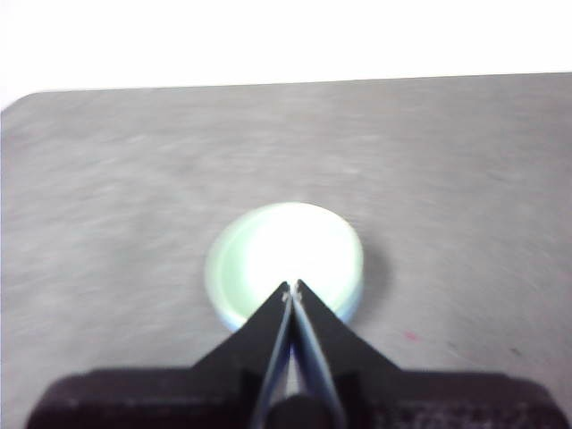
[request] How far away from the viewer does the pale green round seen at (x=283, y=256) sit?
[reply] 16.7 in
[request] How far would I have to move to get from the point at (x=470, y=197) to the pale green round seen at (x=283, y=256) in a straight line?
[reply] 9.5 in
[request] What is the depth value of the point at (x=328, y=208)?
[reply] 20.5 in
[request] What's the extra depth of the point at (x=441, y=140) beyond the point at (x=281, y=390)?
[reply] 18.3 in
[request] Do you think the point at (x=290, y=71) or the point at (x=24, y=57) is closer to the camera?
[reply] The point at (x=290, y=71)
